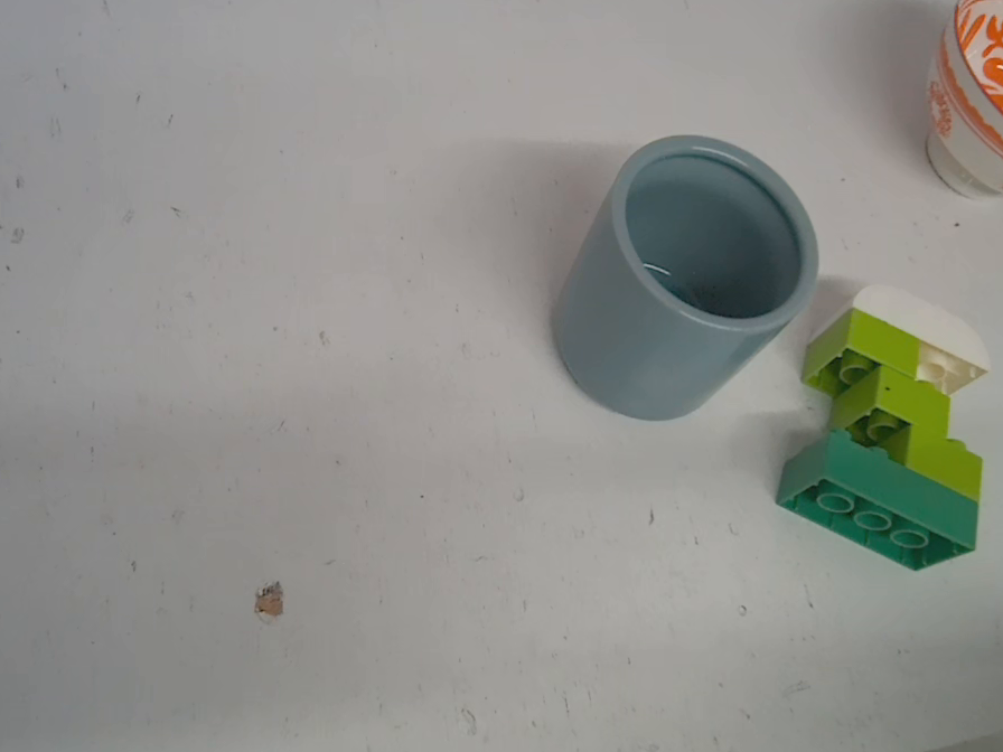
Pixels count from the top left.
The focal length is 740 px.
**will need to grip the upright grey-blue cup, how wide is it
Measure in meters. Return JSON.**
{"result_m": 0.071}

